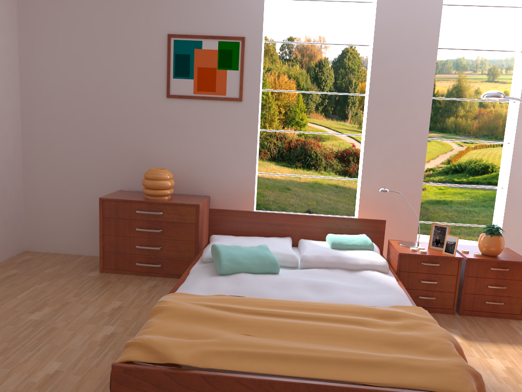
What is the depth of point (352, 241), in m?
3.351
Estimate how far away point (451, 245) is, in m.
3.159
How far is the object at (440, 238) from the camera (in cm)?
327.6
